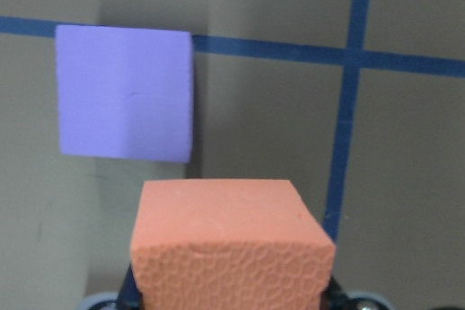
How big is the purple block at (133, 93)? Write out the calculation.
Physical size ≈ 6.6 cm
Opposite edges: (58, 90), (192, 97)
Apparent size = sqrt((192 - 58)^2 + (97 - 90)^2) = 134 px
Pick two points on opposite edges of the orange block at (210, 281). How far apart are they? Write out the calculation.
Physical size ≈ 5.6 cm
Opposite edges: (136, 281), (328, 281)
Apparent size = 328 - 136 = 192 px
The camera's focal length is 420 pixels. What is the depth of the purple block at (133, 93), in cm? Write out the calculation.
Depth = focal length * physical size / apparent size = 420 * 6.6 / 134 = 20.7 cm
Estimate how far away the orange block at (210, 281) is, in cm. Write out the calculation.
Depth = focal length * physical size / apparent size = 420 * 5.6 / 192 = 12.2 cm
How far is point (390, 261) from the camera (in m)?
0.252
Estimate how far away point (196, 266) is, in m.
0.120
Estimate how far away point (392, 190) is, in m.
0.246
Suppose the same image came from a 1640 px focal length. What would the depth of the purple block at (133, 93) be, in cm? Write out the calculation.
Depth = focal length * physical size / apparent size = 1640 * 6.6 / 134 = 80.8 cm
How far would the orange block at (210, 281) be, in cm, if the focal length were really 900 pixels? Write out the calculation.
Depth = focal length * physical size / apparent size = 900 * 5.6 / 192 = 26.2 cm
